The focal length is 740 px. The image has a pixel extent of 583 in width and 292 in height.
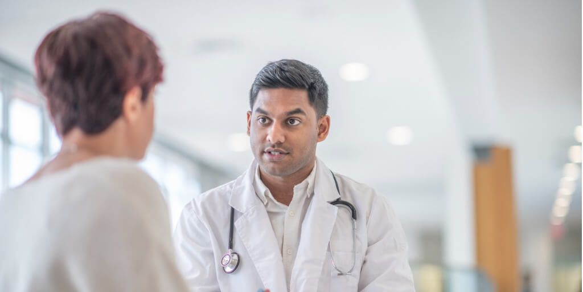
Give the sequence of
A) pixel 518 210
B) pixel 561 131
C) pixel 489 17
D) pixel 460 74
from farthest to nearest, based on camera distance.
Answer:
1. pixel 518 210
2. pixel 561 131
3. pixel 460 74
4. pixel 489 17

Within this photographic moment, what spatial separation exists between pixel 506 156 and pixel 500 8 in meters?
5.63

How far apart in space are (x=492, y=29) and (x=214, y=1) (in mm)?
2370

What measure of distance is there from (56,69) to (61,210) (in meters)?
0.26

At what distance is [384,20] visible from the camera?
268 inches

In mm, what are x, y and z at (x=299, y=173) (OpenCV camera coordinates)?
(23, 84, 2236)

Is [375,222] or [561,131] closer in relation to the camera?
[375,222]

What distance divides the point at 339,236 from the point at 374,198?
18 cm

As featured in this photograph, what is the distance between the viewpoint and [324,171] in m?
2.29

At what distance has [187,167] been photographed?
13477 mm

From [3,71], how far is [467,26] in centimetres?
493

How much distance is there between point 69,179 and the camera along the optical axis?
1.23 m

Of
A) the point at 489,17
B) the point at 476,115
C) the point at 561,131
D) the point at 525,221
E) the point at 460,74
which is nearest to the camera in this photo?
the point at 489,17

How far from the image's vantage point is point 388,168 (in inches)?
604

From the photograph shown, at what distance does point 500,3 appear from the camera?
5.64 meters

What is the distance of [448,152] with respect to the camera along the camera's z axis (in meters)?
13.6

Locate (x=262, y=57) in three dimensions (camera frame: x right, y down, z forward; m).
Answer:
(-0.32, -0.95, 7.94)

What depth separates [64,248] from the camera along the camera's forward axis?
121 cm

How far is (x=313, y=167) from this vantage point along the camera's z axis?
2.28 meters

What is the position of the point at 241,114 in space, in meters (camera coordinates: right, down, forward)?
(-0.72, -0.45, 10.67)

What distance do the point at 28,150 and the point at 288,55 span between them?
3.12 metres

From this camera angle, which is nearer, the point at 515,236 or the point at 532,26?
the point at 532,26

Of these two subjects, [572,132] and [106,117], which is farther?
[572,132]
